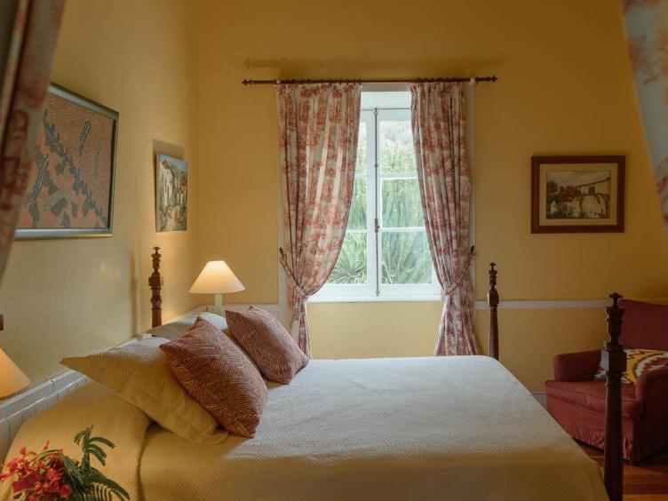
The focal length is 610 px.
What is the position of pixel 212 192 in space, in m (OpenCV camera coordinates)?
(-1.07, -0.51, 5.42)

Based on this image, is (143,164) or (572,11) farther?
(572,11)

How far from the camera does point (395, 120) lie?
18.3 feet

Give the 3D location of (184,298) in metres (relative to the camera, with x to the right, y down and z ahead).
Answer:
(-1.21, 0.39, 4.97)

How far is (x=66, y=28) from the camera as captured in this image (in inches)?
116

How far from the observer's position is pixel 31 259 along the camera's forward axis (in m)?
2.66

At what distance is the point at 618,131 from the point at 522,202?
1.04 meters

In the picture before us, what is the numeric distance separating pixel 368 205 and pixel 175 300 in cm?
193

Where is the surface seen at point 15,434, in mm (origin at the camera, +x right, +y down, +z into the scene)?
(-1273, 738, 2466)

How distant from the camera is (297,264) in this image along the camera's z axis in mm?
5250

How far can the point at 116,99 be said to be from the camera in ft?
11.7

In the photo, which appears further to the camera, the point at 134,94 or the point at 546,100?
the point at 546,100

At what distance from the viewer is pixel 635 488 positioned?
12.3 feet

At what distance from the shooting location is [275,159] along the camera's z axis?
17.7 ft

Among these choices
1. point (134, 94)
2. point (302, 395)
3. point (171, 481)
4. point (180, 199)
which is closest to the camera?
point (171, 481)

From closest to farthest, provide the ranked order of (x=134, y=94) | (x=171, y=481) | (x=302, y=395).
(x=171, y=481), (x=302, y=395), (x=134, y=94)

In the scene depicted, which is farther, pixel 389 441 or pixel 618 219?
pixel 618 219

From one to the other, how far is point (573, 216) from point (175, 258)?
3389 millimetres

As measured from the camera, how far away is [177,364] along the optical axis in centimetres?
263

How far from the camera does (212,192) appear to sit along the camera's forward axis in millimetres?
5421

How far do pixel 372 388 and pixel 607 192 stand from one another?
3.21 metres

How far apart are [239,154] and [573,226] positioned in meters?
3.00

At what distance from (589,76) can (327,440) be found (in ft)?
13.9
